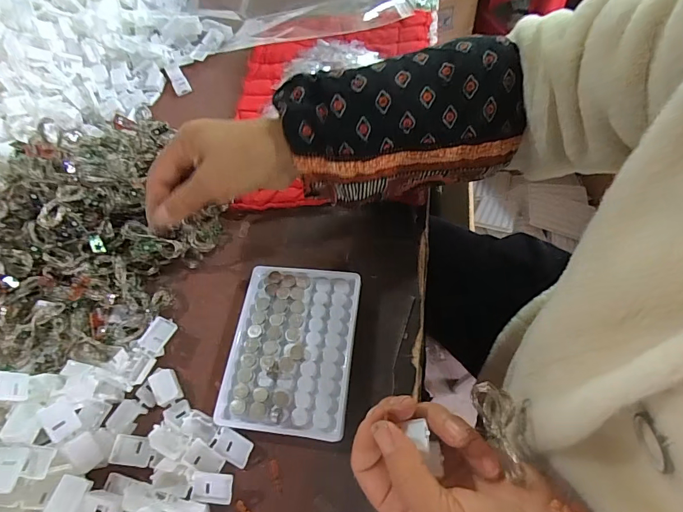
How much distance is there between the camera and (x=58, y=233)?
358mm

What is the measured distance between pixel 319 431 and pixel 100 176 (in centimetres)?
30.0

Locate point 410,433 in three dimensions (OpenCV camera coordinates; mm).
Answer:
(40, 104, 235)

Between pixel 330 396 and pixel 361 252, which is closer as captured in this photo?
pixel 330 396

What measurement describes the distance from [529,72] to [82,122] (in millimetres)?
487

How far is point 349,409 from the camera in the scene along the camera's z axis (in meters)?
0.296

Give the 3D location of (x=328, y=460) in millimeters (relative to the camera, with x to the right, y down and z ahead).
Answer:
(-9, 146, 285)

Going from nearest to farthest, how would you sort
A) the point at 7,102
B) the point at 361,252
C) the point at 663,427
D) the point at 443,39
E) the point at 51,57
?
the point at 663,427 → the point at 361,252 → the point at 7,102 → the point at 51,57 → the point at 443,39

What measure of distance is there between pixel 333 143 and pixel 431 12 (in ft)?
1.165

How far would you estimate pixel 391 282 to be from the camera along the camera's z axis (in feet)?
1.142

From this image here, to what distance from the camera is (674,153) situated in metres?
0.192

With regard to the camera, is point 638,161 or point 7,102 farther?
point 7,102

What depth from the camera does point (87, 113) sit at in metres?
0.496

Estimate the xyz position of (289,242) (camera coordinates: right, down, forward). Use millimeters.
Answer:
(-49, -13, 381)

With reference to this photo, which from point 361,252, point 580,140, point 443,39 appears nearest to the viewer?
point 580,140

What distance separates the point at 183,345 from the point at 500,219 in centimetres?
74.9

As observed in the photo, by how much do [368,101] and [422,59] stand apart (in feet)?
0.181

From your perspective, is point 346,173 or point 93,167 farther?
point 93,167

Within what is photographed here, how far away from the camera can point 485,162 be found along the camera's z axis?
317 millimetres

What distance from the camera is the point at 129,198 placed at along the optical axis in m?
0.363

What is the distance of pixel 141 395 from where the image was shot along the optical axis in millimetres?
323

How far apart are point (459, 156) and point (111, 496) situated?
13.62 inches

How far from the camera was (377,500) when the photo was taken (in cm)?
23.6
